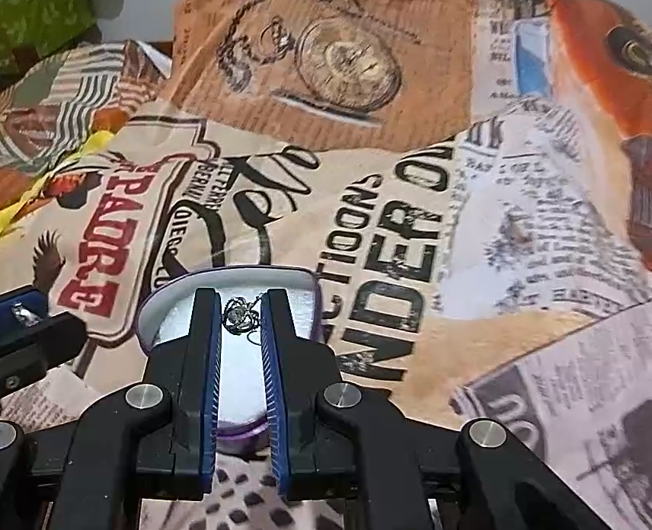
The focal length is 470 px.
Can you tell me whether the spot at pixel [422, 6] or the spot at pixel [581, 337] is closer to the camera?
spot at pixel [581, 337]
Could you figure out which of the spot at pixel [410, 365] and the spot at pixel [490, 4] is farther away?
spot at pixel [490, 4]
At what distance from the camera does the spot at pixel [190, 394] appear in cm?
8.1
Which sits in front relative to the camera, the spot at pixel [159, 293] or the spot at pixel [598, 170]?
spot at pixel [159, 293]
